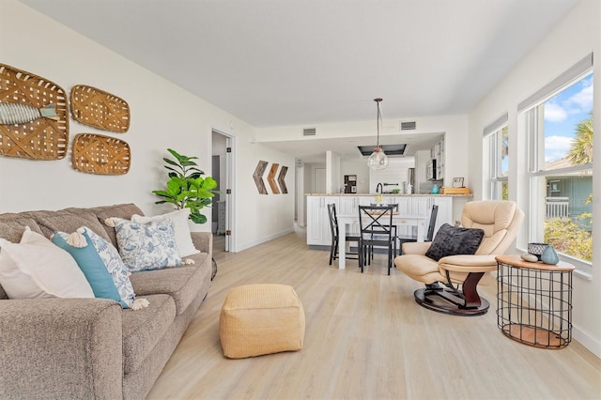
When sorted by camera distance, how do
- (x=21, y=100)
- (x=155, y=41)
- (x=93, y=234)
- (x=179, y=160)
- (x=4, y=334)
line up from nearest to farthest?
(x=4, y=334)
(x=93, y=234)
(x=21, y=100)
(x=155, y=41)
(x=179, y=160)

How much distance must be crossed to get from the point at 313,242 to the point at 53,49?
467 centimetres

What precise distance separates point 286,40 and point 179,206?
2150mm

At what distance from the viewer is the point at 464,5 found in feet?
7.52

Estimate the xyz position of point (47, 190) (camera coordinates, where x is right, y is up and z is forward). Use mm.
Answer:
(-2011, 78, 2434)

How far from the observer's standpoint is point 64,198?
8.45ft

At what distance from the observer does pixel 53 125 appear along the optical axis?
245cm

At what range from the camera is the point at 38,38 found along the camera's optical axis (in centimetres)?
238

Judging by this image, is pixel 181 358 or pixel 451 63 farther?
pixel 451 63

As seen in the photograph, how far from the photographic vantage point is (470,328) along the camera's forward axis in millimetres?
2441

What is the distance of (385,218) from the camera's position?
4.39 m

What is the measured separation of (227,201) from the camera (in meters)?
5.60

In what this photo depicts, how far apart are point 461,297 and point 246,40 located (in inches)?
124

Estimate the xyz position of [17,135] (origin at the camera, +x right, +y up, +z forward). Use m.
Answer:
(-2.02, 0.46, 2.18)

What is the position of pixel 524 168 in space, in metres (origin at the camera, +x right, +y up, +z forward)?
(2.38, 0.33, 3.26)

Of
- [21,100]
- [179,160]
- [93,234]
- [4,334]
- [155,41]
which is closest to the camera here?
[4,334]

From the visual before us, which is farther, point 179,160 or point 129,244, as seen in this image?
point 179,160

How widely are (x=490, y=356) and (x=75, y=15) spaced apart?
395 centimetres

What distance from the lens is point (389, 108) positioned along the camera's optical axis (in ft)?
16.5

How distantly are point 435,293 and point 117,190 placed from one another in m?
3.42

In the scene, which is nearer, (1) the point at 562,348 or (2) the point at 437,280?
(1) the point at 562,348

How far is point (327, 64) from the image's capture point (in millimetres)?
3324

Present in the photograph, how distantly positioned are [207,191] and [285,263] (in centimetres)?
182
